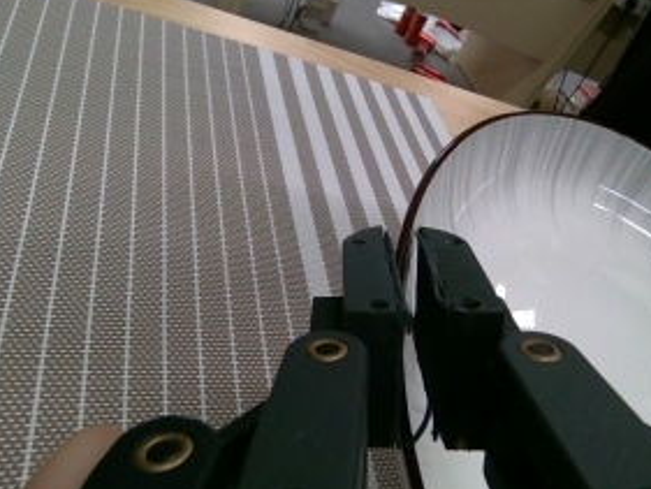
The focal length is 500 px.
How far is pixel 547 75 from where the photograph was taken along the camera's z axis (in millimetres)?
1858

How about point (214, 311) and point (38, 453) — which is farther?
point (214, 311)

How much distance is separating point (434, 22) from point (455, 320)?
2.677 m

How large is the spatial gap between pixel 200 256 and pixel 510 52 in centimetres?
216.3

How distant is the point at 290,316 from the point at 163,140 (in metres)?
0.115

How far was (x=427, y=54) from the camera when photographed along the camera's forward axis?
2274mm

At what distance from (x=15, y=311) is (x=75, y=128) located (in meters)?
0.101

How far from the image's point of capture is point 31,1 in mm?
290

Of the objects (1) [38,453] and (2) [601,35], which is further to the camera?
(2) [601,35]

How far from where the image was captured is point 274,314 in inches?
8.54

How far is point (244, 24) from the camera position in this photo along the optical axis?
373 millimetres

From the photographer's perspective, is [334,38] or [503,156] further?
[334,38]

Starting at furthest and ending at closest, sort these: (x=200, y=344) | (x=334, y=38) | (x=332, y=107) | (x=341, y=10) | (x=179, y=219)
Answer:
(x=341, y=10), (x=334, y=38), (x=332, y=107), (x=179, y=219), (x=200, y=344)

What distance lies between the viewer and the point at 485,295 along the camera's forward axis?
0.078 m

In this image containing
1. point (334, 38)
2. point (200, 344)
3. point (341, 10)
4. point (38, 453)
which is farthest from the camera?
point (341, 10)

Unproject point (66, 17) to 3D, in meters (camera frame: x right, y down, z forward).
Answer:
(-0.147, -0.130, 0.292)

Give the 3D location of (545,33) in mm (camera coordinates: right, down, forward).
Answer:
(785, -752, 1735)

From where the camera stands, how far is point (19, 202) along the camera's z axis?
20.4 centimetres

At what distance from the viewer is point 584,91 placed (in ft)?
6.707

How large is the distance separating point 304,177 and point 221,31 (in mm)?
142

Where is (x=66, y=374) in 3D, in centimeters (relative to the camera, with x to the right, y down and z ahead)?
(-8.5, 4.3, 16.9)

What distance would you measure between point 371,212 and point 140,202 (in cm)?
12.5

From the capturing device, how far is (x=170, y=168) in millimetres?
248
